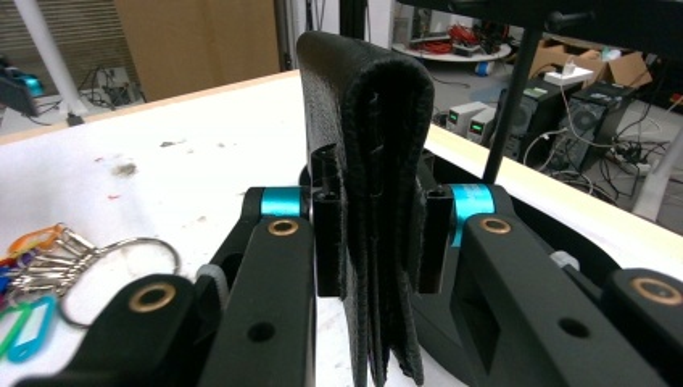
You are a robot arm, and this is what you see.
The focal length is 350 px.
### Is the spot at pixel (58, 191) at a shallower depth than the spot at pixel (142, 360)? True or false?
false

### Is the spot at pixel (619, 89) at a shallower depth than the spot at pixel (110, 268)? True or false?
false

### Is the spot at pixel (637, 66) at a shallower depth than the spot at pixel (508, 113)? True or false?
false

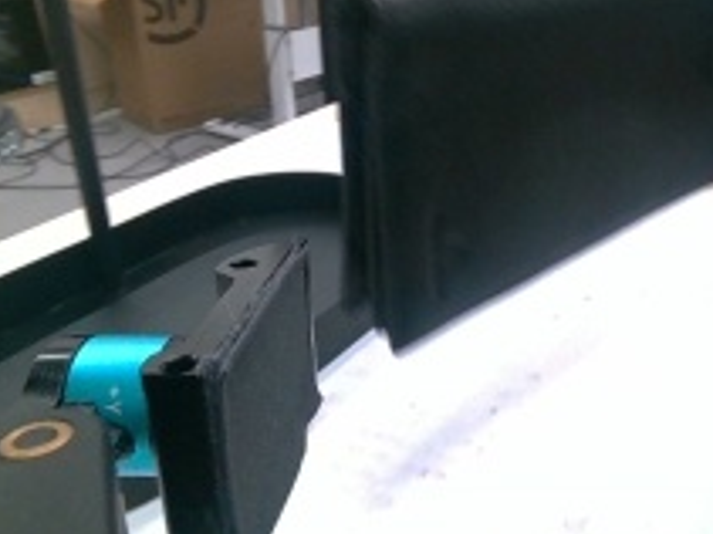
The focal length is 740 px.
### Is the spot at pixel (440, 491) at a shallower depth than the spot at pixel (403, 255)? True or false?
false

### Is the spot at pixel (704, 407) at a shallower depth than the spot at pixel (417, 305)? True or false?
false

### Is the spot at pixel (660, 153) at a shallower depth than the spot at pixel (589, 62)? True or false?
false

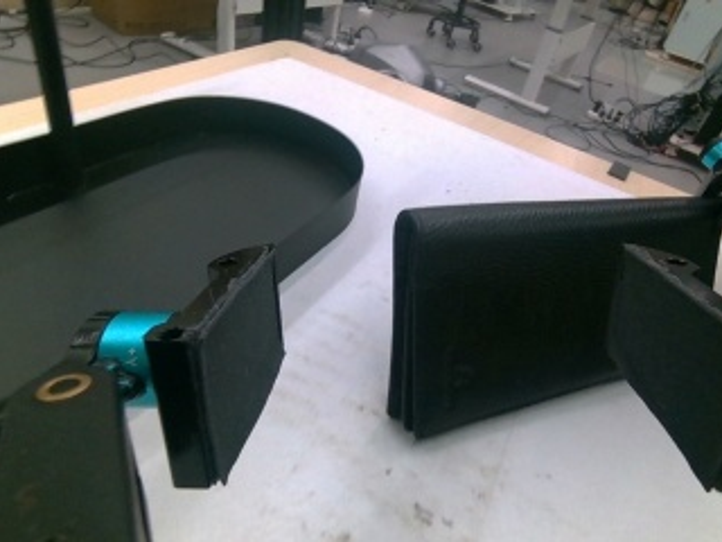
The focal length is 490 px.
### Is the spot at pixel (619, 105) at a shallower depth than the spot at pixel (617, 412)? True or false?
false

### Is the spot at pixel (511, 423) at a shallower depth than the spot at pixel (355, 129)? True or false?
true

### Is the spot at pixel (68, 28) at a shallower depth than the spot at pixel (50, 41)? True or false?
false

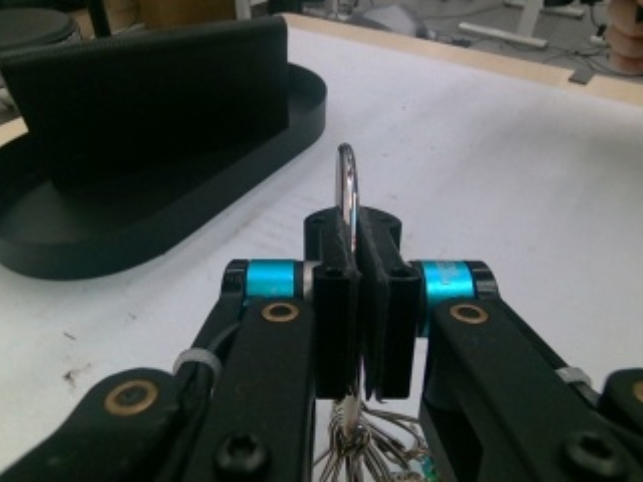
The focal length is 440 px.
### Is the spot at pixel (41, 420) at a shallower depth than the spot at pixel (81, 127)? True or false?
true

### Is the spot at pixel (382, 344) at a shallower depth than the spot at pixel (437, 254)? True or false?
true

### Is the spot at pixel (527, 268) at a shallower depth than the spot at pixel (451, 159)? True or false?
true

